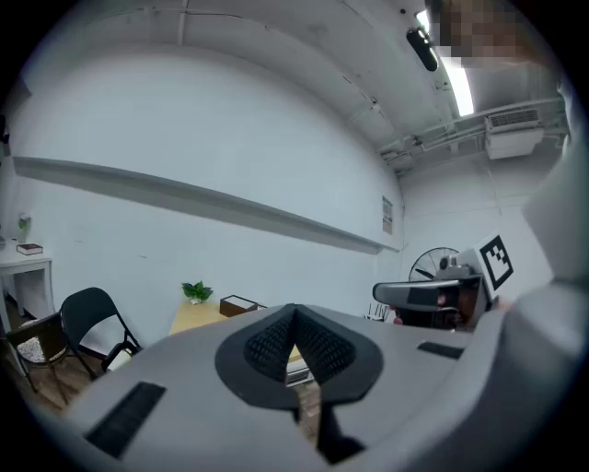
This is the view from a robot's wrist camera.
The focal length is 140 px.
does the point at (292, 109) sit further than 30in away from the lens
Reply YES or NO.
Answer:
YES
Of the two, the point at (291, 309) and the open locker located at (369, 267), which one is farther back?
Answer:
open locker not found
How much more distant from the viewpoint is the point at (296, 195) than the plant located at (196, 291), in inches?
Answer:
about 13.8in
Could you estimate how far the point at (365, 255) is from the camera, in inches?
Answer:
about 74.5in
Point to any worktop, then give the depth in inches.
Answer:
(195, 319), 24.1in
